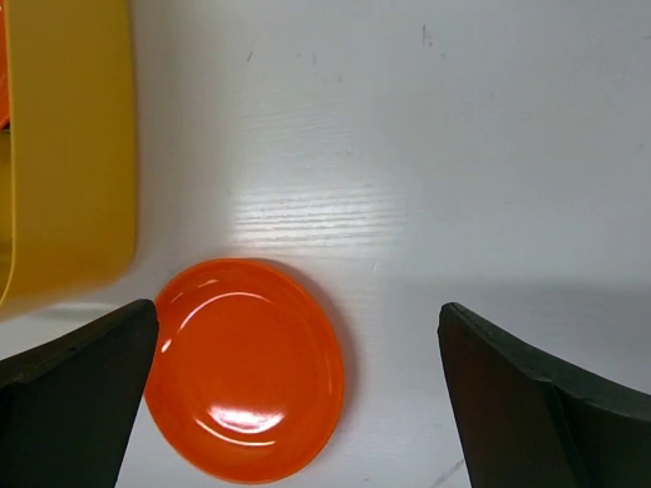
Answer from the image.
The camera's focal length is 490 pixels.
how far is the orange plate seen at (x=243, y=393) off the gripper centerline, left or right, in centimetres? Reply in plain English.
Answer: The arm's lateral step to align the jaws with the orange plate seen at (x=243, y=393) is 4.3 centimetres left.
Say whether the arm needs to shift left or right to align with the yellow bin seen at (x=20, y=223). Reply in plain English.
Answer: Measured against the claw, the yellow bin seen at (x=20, y=223) lies left.
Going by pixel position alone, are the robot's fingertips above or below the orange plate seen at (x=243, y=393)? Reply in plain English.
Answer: The robot's fingertips appear above the orange plate seen at (x=243, y=393) in the frame.
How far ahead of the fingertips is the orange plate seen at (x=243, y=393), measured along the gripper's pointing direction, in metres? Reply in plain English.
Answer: The forward distance from the fingertips along the tool axis to the orange plate seen at (x=243, y=393) is 0.058 metres.
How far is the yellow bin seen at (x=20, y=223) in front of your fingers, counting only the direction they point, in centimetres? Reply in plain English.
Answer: Projected onto the approach axis, the distance from the fingertips to the yellow bin seen at (x=20, y=223) comes to 9.2 centimetres.
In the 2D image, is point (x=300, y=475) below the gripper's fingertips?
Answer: Yes.
